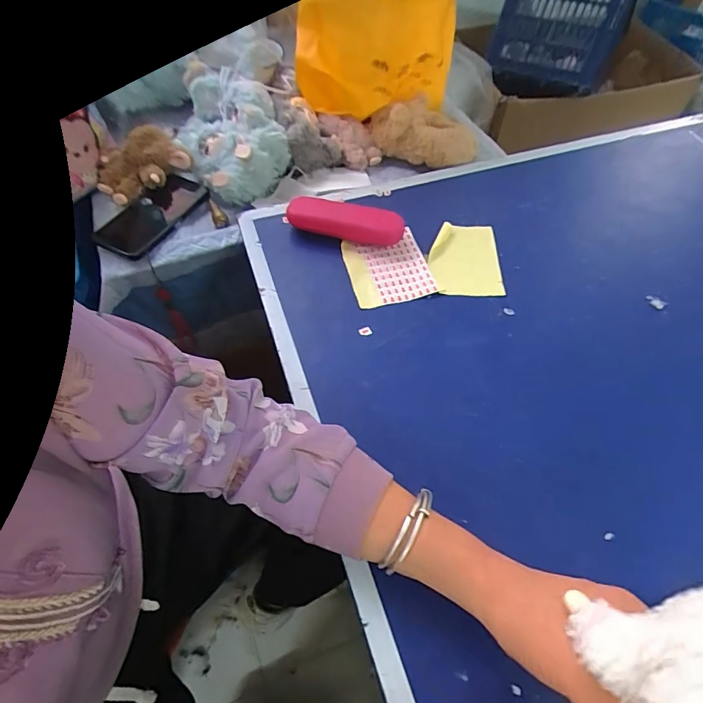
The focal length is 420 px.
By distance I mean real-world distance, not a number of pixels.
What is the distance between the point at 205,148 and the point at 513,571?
0.627 meters

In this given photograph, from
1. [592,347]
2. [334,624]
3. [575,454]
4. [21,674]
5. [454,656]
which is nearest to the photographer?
[21,674]

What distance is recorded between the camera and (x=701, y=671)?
18.1 cm

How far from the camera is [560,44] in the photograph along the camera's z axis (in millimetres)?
1224

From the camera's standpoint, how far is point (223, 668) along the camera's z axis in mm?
742

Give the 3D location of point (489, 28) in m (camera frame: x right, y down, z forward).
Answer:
(0.461, -1.078, 1.401)

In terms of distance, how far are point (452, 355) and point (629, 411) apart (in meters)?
0.186

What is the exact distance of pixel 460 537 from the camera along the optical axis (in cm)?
29.9

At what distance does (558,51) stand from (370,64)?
3.405 feet

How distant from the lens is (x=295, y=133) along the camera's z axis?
0.598 m

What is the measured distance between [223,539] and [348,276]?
36.7 centimetres

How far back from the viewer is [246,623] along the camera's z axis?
775 millimetres

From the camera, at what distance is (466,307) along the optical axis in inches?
19.94

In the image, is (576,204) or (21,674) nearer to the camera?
(21,674)

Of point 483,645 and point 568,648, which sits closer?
point 568,648

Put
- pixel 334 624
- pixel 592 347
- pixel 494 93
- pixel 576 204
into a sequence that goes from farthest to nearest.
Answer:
1. pixel 494 93
2. pixel 334 624
3. pixel 576 204
4. pixel 592 347

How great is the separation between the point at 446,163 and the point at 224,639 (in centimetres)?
90.2

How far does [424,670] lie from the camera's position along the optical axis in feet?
1.045

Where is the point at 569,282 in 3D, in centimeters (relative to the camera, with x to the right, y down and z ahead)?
(27.0, -8.5, 52.1)

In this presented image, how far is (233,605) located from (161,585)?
1.201ft

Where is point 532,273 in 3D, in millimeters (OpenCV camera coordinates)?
(229, -98, 532)

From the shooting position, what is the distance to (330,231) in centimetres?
53.1

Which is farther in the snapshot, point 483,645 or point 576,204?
point 576,204
